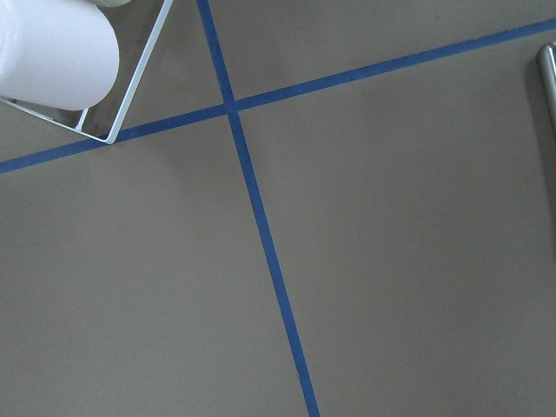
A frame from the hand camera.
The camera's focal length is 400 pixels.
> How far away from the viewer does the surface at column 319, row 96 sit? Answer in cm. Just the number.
36.8
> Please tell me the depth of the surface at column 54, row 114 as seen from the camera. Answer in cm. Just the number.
35.7
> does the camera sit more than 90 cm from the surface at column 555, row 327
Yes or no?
no
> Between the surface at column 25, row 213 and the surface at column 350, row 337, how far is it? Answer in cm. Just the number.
31.5
